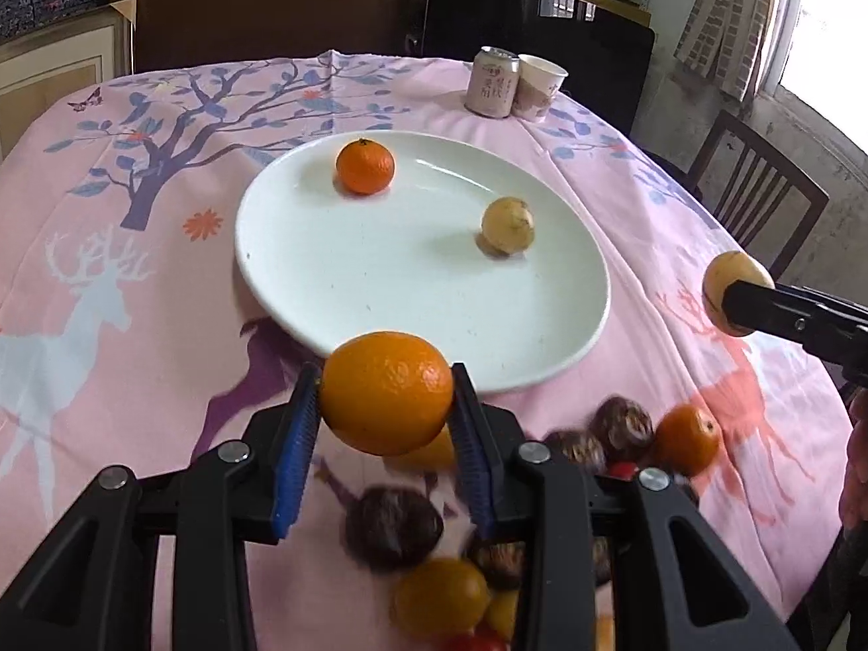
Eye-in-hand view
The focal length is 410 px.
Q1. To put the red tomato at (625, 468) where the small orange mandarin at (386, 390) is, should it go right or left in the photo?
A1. left

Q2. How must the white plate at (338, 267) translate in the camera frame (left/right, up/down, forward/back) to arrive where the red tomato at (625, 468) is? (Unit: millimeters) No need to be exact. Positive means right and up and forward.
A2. (153, -104, -99)

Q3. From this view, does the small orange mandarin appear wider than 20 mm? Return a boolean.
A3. True

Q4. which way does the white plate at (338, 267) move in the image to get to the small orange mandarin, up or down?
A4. down

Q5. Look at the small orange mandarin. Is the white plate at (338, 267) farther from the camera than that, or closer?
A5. farther

